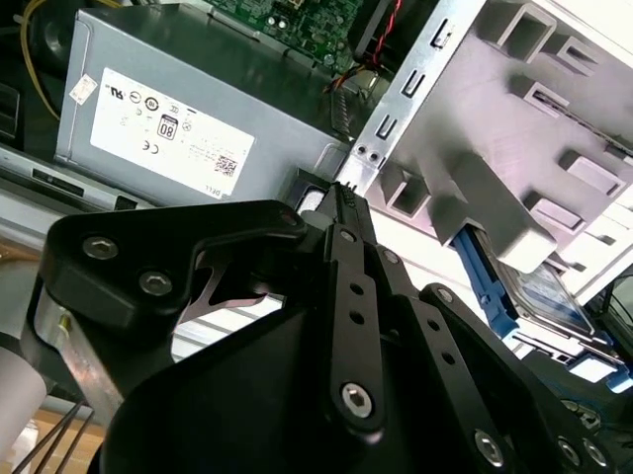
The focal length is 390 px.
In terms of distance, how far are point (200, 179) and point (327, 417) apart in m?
0.177

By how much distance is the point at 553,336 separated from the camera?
272mm

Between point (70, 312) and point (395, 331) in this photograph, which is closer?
point (70, 312)

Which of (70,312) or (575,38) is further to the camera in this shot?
(575,38)

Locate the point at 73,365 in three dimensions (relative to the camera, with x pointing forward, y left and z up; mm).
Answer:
(75, 47, -26)

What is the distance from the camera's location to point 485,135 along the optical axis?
34.9 cm

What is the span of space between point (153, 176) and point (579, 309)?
33.5 cm

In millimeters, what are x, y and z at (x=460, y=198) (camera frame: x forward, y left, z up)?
(378, -140, 35)

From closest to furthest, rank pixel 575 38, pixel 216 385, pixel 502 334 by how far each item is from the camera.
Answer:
pixel 216 385 < pixel 502 334 < pixel 575 38

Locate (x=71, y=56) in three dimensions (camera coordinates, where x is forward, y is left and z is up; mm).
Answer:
(182, 114, 84)

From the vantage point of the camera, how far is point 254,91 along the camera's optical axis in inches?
7.77

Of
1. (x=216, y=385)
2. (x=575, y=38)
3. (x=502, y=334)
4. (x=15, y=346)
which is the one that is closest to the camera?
(x=216, y=385)

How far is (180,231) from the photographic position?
9.0 centimetres

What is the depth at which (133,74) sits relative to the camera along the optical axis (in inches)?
7.29

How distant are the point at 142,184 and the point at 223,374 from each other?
0.580 ft

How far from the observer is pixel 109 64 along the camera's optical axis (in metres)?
0.183

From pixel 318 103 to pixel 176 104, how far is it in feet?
0.290

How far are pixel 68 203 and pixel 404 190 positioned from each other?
0.269m

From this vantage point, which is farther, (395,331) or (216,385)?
(395,331)

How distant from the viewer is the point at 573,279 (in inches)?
17.19

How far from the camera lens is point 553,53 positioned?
29.4cm

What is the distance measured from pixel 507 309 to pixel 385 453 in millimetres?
239

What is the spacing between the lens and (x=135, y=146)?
0.204 metres
